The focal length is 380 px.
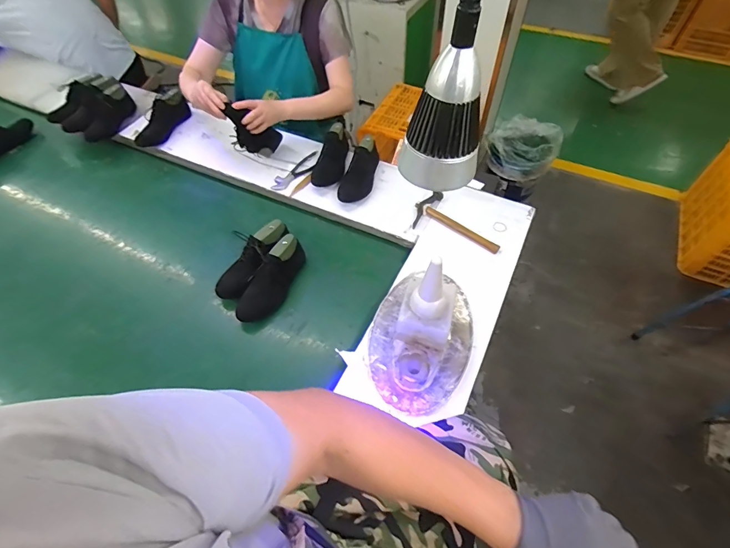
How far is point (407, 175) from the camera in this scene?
0.249 metres

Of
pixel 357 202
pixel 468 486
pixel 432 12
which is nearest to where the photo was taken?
pixel 468 486

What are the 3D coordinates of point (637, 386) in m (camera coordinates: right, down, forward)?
(1.019, 0.422, 1.411)

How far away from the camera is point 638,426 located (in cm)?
137.2

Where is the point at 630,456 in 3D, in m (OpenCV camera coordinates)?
(0.945, 0.650, 1.344)

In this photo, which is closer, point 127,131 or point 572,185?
point 127,131

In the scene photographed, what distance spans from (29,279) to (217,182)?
0.576 m

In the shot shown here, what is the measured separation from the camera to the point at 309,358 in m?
0.861

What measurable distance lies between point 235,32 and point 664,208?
6.591 feet

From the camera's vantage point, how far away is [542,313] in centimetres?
166.5

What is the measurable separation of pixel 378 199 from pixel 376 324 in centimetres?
39.2

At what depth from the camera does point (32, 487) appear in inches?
5.90

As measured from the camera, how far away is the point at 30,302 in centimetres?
103.9

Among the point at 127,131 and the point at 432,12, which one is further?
the point at 432,12

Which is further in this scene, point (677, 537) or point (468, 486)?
point (677, 537)

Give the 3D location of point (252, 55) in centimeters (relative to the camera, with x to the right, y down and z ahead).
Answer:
(-36.1, -70.1, 121.3)

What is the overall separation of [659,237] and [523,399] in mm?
1053

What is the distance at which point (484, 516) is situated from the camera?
400 millimetres

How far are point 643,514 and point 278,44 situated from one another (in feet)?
6.297

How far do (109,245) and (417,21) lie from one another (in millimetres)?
1517

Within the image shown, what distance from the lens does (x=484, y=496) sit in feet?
1.339

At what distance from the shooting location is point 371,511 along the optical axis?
51.3cm

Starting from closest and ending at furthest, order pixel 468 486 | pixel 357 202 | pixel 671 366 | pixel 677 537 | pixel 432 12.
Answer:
pixel 468 486, pixel 357 202, pixel 677 537, pixel 671 366, pixel 432 12
